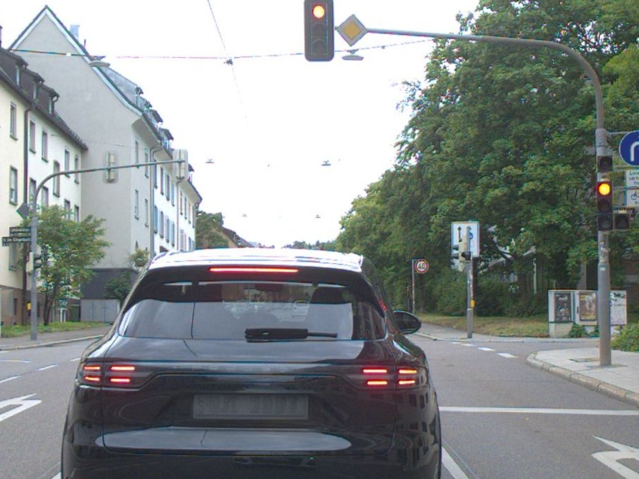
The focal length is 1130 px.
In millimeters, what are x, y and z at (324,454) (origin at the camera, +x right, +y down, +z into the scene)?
(24, 960, 5251)

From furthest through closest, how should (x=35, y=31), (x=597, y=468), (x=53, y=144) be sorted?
(x=35, y=31) > (x=53, y=144) > (x=597, y=468)

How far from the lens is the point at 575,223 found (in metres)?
42.0

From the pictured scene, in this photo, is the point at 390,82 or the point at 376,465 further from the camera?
the point at 390,82

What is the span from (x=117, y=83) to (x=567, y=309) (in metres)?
41.5

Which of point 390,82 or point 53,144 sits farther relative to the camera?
point 53,144

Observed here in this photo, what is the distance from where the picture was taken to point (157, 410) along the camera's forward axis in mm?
5381

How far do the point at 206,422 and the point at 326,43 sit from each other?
1466 centimetres

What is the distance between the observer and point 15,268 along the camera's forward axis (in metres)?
52.2

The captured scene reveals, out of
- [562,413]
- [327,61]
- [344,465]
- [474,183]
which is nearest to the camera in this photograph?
[344,465]

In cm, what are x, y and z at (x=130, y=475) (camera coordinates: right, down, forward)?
(-90, 108, 539)

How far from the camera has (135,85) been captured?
230 feet

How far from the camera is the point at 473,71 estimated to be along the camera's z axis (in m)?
42.9

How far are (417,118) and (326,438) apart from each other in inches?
1937

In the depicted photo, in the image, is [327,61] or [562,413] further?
[327,61]

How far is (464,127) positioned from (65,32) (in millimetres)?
33471

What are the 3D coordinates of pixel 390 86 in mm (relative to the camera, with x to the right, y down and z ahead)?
(3517, -7205, 55808)

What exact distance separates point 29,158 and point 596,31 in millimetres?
28052

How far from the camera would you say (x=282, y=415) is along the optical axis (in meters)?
5.30

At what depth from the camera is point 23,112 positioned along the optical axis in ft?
178

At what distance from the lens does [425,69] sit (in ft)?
152

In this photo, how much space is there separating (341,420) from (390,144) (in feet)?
192

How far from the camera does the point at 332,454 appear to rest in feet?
17.3
